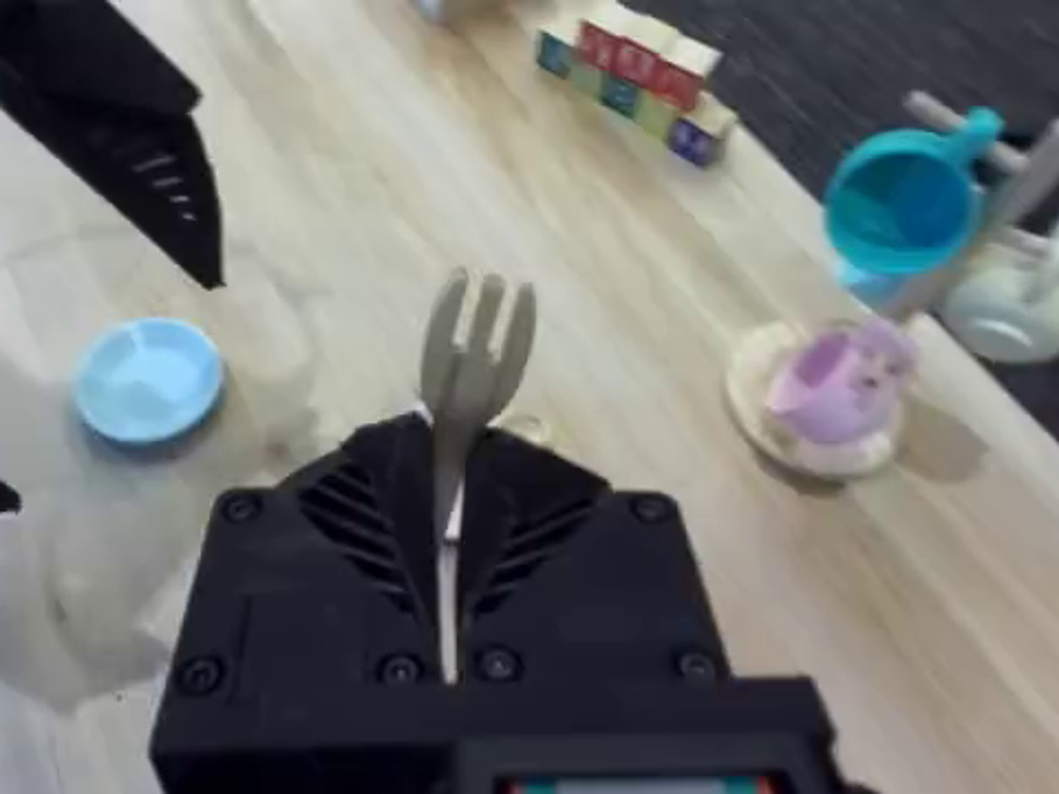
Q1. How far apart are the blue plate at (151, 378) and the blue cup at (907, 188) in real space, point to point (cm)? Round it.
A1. 38cm

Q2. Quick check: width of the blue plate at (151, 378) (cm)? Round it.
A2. 8cm

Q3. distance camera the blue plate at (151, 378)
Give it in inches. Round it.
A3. 18in

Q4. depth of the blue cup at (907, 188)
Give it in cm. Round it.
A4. 34cm

